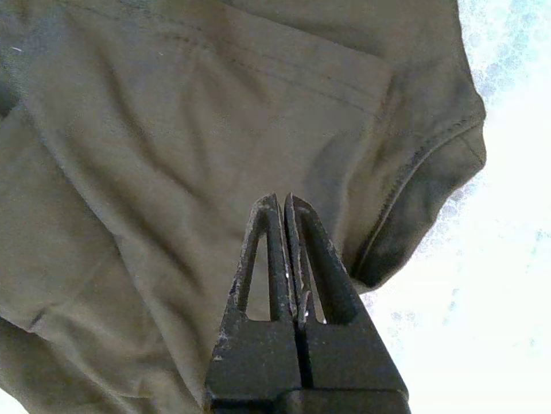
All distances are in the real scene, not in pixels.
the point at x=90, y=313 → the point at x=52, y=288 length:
0.022m
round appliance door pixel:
not visible
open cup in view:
no
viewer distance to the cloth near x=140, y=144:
0.168m
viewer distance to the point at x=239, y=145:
0.176m
